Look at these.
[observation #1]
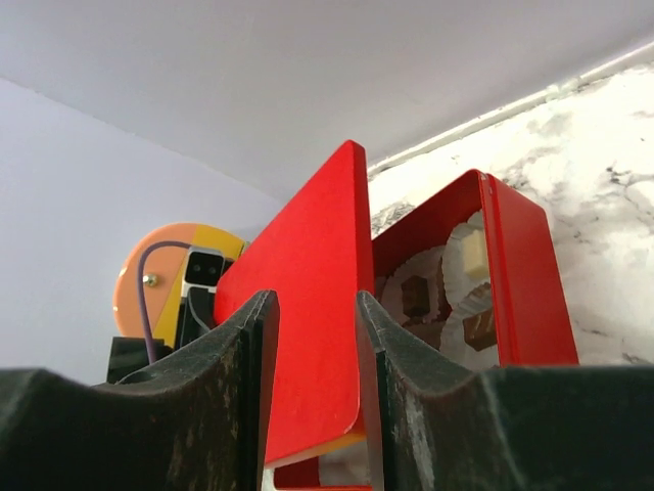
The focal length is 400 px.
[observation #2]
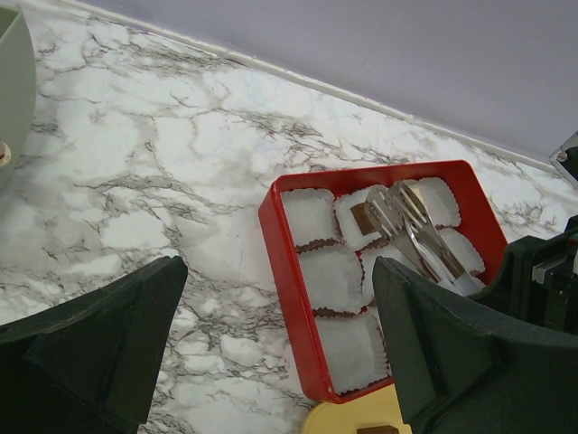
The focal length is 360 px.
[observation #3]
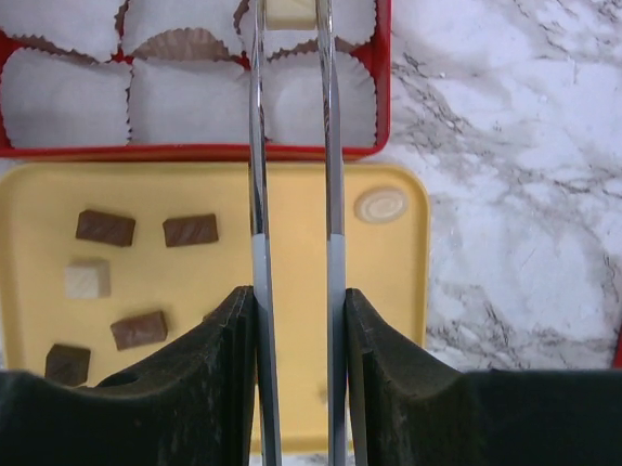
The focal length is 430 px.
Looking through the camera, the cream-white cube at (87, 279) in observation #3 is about 297 mm away.
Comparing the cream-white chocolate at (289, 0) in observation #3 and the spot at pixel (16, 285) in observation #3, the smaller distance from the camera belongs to the cream-white chocolate at (289, 0) in observation #3.
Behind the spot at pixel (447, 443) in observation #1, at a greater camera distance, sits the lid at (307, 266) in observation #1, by 225 mm.
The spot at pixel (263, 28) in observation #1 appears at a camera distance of 373 mm.
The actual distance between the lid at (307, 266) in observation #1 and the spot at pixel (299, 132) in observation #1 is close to 335 mm.
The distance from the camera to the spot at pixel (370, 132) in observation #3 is 296 mm.
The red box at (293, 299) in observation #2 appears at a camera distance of 310 mm.
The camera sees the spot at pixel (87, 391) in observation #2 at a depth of 81 mm.
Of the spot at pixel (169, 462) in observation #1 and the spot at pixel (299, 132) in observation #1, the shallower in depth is the spot at pixel (169, 462) in observation #1.
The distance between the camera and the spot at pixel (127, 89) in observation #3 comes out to 282 mm.
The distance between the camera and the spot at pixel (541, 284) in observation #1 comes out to 238 mm.
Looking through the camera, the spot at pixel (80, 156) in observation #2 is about 340 mm away.
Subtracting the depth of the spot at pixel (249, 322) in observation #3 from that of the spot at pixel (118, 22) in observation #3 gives 144 mm.
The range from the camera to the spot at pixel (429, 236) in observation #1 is 344 mm.
